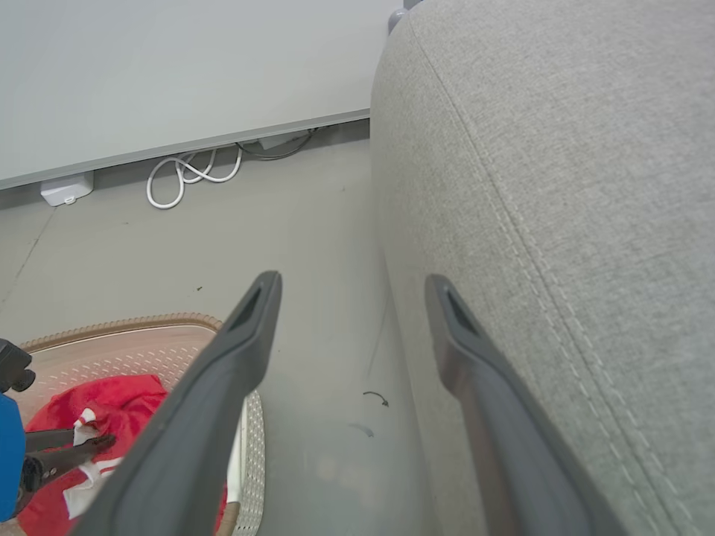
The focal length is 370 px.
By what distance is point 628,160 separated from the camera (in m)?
0.15

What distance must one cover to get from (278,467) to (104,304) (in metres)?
0.40

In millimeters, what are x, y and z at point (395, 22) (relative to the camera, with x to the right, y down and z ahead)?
(61, -403, 586)

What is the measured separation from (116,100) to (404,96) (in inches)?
23.07

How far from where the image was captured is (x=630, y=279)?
127 millimetres

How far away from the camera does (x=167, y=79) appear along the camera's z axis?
601mm

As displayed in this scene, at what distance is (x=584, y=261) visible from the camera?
13.8cm

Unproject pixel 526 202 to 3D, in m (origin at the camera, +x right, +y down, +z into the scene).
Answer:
(0.076, -0.029, 0.162)

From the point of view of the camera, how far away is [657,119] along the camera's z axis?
0.518 ft

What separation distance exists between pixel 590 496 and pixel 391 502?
39.4 centimetres

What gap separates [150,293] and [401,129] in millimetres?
500

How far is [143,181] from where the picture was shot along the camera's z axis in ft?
2.52

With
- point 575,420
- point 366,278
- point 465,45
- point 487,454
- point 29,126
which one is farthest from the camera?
point 29,126

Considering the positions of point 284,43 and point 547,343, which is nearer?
point 547,343

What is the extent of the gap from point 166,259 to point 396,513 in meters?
0.52

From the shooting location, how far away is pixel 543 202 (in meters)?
0.16

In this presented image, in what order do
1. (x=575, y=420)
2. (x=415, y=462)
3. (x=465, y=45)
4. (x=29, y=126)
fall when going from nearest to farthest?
(x=575, y=420)
(x=465, y=45)
(x=415, y=462)
(x=29, y=126)

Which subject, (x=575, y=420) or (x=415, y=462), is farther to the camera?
(x=415, y=462)

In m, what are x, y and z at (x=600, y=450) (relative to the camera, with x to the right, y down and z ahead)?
(0.077, 0.058, 0.113)

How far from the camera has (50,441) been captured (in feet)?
0.95

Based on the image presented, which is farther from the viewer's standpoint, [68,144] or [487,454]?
[68,144]

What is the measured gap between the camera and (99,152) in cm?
68.3

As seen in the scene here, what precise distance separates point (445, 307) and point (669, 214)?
11.0 cm
